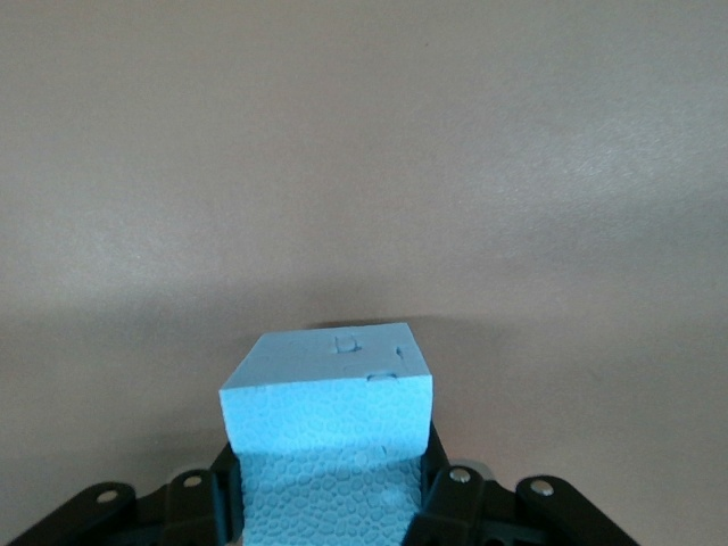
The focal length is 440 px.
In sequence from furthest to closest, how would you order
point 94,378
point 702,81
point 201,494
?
point 94,378 → point 702,81 → point 201,494

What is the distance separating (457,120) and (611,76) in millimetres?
68

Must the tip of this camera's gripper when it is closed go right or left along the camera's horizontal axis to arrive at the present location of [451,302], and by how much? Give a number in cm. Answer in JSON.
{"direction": "right", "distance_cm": 4.9}

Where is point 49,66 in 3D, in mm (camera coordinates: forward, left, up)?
(204, 148, 97)

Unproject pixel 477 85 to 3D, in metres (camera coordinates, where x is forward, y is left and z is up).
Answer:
(0.192, -0.048, 0.083)

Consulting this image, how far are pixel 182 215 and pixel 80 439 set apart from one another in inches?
4.84

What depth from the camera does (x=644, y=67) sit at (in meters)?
0.19

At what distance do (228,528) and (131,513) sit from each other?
2.6 cm

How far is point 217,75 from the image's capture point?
0.20m

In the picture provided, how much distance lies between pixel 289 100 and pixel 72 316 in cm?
14.7

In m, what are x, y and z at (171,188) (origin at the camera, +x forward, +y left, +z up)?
(0.204, 0.091, 0.040)

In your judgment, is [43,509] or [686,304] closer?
[686,304]

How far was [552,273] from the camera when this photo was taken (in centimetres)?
19.4

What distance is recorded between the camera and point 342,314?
0.20 metres

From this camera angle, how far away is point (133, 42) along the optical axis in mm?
201

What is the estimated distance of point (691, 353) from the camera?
19.2 cm

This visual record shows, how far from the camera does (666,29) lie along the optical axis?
0.18 meters

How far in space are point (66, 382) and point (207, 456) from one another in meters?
0.08

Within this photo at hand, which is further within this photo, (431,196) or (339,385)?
(431,196)

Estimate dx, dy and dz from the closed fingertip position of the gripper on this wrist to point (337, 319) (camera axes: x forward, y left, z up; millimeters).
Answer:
(39, 3, 39)

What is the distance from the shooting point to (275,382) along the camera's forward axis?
4.80 inches

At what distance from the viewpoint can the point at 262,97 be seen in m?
0.20

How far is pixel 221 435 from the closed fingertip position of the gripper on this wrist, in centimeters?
7.6

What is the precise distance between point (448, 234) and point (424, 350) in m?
0.05

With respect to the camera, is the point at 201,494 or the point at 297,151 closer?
the point at 201,494

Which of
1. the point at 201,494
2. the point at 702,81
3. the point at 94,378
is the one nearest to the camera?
the point at 201,494

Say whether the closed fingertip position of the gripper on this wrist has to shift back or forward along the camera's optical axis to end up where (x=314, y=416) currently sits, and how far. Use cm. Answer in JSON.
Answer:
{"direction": "back", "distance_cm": 4.2}
